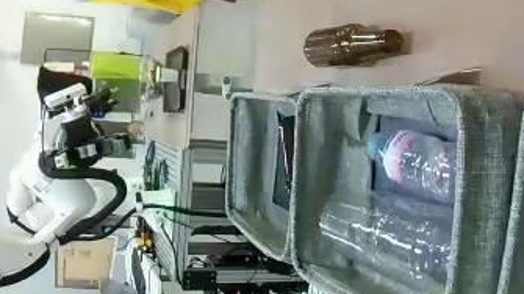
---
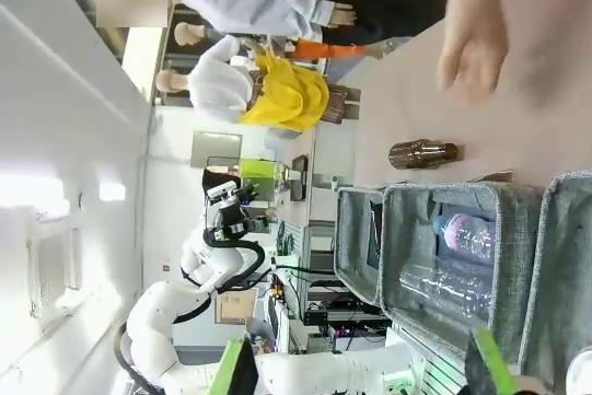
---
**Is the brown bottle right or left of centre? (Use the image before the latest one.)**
Right

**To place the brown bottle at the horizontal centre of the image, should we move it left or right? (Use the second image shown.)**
Left

